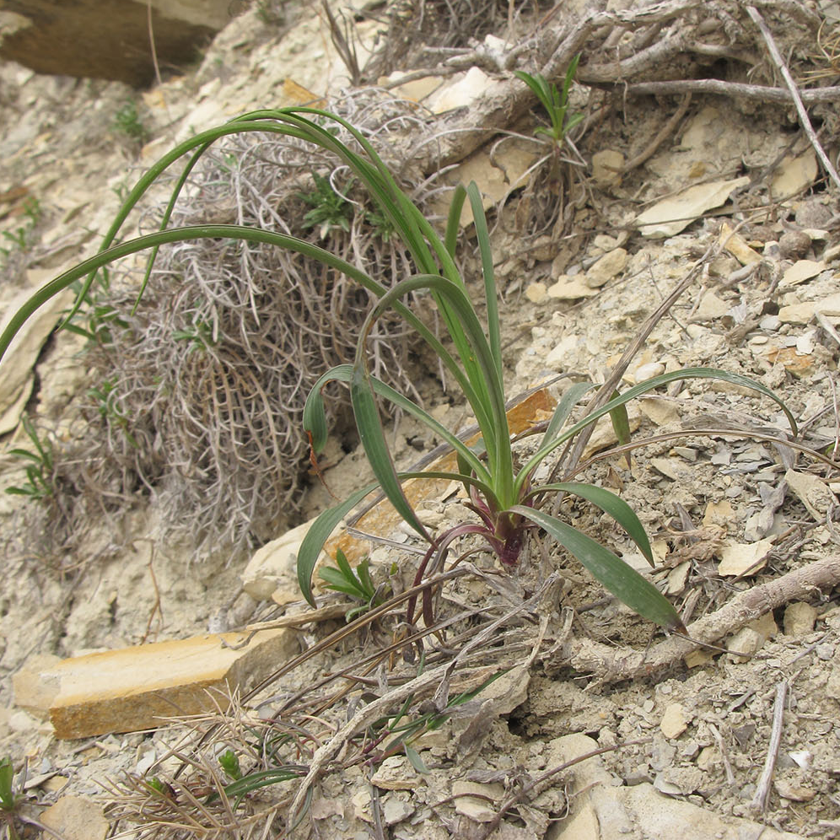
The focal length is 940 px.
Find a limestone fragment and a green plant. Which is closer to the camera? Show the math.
Limestone fragment: at (154, 681), depth ≈ 48.7 cm
Green plant: at (467, 363), depth ≈ 42.8 cm
Comparison: 42.8 < 48.7
Answer: green plant
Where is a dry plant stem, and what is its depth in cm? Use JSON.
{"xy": [813, 93], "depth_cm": 55.3}
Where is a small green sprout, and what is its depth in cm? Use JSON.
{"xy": [554, 102], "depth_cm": 59.6}
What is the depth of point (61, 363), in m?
0.743
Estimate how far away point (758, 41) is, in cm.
57.9
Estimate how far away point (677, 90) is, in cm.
61.1
